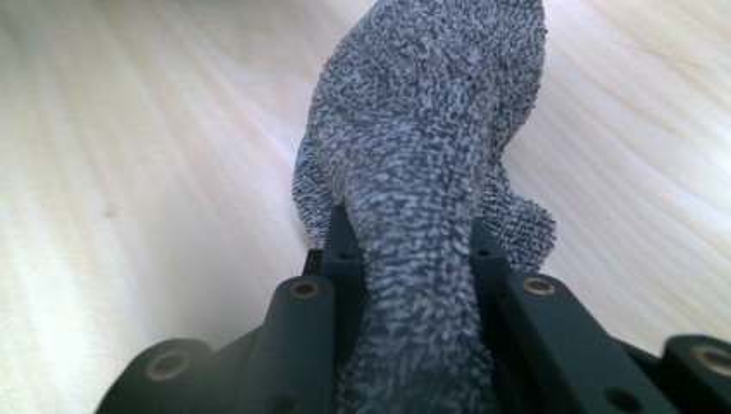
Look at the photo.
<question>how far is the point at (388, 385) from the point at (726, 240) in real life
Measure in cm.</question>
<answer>Close to 16.6 centimetres.</answer>
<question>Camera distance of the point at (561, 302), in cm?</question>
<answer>Estimated at 6.6 centimetres.</answer>
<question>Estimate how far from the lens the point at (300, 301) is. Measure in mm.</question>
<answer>The depth is 67 millimetres.</answer>
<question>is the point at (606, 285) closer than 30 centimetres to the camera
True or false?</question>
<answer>True.</answer>
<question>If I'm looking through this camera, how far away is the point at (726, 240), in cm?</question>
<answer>The depth is 15.0 centimetres.</answer>
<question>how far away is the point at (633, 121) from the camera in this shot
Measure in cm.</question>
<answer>About 17.0 centimetres.</answer>
